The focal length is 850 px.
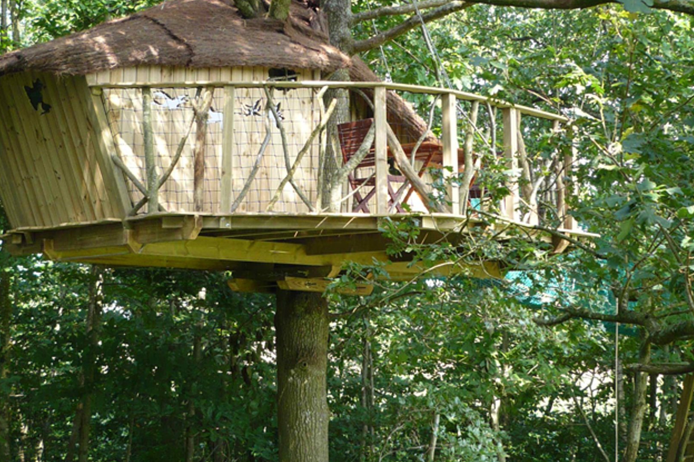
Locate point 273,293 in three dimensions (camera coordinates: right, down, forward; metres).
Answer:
(-0.82, 0.70, 9.51)

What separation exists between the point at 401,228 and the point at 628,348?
7214 millimetres

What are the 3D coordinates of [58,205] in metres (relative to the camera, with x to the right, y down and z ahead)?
(-2.23, -0.20, 6.58)

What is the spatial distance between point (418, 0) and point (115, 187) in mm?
5089

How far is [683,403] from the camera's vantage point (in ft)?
23.0

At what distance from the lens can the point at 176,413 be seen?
32.8 ft

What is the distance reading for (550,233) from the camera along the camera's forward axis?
487cm

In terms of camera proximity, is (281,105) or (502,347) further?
(502,347)

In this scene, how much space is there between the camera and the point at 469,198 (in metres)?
6.33

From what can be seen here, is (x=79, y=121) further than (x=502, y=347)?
No

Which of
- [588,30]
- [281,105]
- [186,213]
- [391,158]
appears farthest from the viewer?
[588,30]

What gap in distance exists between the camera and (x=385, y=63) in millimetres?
8375

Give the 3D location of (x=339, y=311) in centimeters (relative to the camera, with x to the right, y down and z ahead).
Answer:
(-11, 108, 1145)

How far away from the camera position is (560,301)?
6353mm

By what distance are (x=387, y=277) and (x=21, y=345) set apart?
23.4ft

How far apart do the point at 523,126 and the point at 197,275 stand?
622cm

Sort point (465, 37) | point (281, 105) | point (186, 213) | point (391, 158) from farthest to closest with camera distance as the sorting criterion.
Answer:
1. point (465, 37)
2. point (391, 158)
3. point (281, 105)
4. point (186, 213)

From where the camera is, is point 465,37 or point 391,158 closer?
point 391,158

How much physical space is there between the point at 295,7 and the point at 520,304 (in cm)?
359

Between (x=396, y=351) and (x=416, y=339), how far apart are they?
1.81 feet

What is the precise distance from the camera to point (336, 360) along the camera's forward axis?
38.1 feet

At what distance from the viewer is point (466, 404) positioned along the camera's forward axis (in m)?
9.15

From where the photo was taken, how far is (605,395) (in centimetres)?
1287
